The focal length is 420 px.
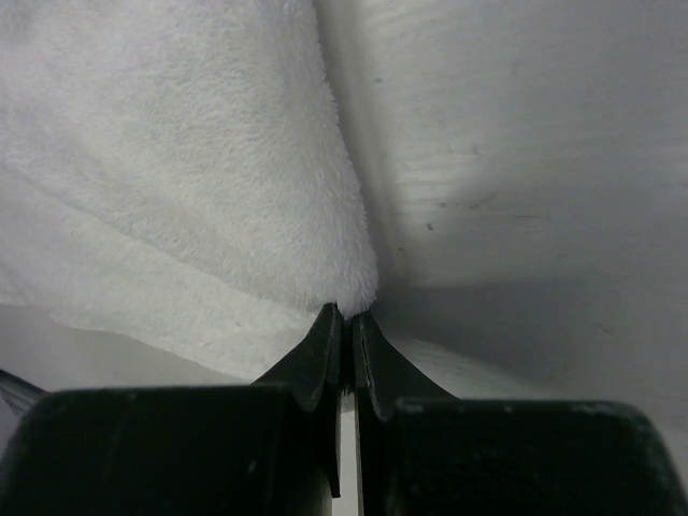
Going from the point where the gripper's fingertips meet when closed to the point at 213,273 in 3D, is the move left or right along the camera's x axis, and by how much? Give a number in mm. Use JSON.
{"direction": "left", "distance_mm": 59}

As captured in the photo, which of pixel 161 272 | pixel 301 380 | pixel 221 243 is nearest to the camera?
pixel 301 380

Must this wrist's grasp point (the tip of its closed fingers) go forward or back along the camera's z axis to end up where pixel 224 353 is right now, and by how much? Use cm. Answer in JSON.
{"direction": "forward", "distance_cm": 5.7}

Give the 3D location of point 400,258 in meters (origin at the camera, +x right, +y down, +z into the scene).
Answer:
(0.015, -0.002, 0.135)

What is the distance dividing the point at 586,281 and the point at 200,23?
139 mm

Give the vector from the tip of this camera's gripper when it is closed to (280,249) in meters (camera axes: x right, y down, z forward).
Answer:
(-0.026, -0.023, 0.009)

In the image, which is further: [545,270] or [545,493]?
[545,270]

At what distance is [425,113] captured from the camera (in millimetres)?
109

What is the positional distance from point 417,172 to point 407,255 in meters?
0.027

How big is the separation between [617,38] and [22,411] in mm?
779

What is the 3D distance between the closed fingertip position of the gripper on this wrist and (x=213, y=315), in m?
0.080

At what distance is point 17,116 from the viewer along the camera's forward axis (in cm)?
21.0

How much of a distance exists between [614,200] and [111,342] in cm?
31.9

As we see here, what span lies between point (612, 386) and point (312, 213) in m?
0.105

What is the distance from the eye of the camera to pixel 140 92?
16.3cm

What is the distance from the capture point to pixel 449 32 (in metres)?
0.097

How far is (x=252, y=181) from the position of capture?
6.05 inches

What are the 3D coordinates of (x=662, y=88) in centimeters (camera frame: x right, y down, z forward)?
(6.1, -3.5, 8.2)

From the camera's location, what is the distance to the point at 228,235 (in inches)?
6.69

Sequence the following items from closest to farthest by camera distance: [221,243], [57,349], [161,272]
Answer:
[221,243] < [161,272] < [57,349]

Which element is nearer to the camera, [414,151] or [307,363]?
[307,363]

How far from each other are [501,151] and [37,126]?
0.728 ft

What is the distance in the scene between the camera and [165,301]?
21.8 cm

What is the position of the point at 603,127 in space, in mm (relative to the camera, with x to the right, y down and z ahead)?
(54, -30, 90)

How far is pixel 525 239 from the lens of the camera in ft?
0.364

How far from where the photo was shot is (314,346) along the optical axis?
0.103 metres

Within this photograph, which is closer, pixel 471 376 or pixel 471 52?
pixel 471 52
